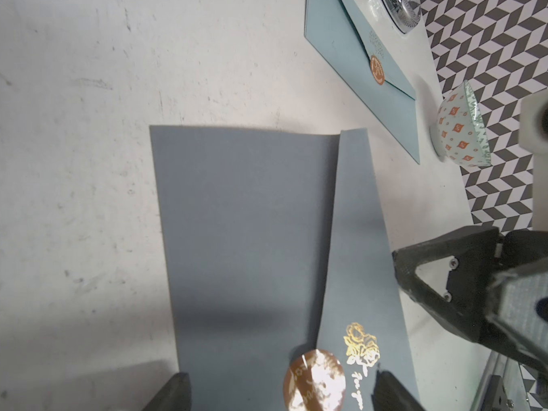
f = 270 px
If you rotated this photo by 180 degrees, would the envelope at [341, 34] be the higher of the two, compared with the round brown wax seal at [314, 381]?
no
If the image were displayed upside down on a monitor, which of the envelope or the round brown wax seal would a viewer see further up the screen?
the round brown wax seal
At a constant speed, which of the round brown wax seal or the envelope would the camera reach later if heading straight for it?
the envelope
